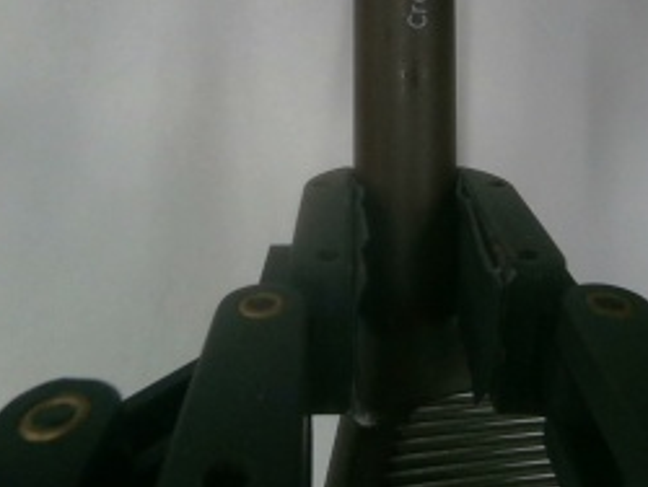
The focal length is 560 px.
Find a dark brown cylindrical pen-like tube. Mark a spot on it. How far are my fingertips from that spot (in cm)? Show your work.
Where the fingertips would meet: pixel (398, 219), depth ≈ 11.4 cm
Dark brown cylindrical pen-like tube: pixel (405, 107), depth ≈ 8.0 cm
Forward = object depth − fingertip depth = 8.0 − 11.4 = -3.4 cm
Right of the fingertips ≈ -0.2 cm
Down from the fingertips ≈ -1.8 cm
Straight-line distance = √(forward² + right² + down²) = √((-3.4)² + (-0.2)² + (-1.8)²) = 3.9 cm
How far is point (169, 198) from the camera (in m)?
0.17
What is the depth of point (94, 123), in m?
0.18
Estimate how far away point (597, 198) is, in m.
0.18
